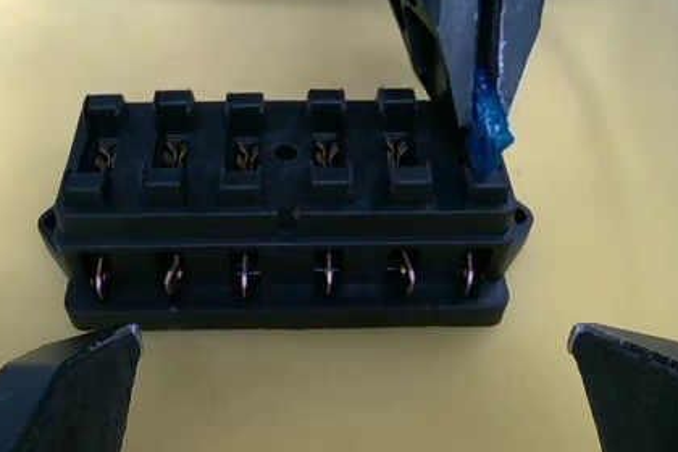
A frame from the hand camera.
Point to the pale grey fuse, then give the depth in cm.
I don't see a pale grey fuse.
Check whether the camera can see a fuse. (yes/no)
Yes.
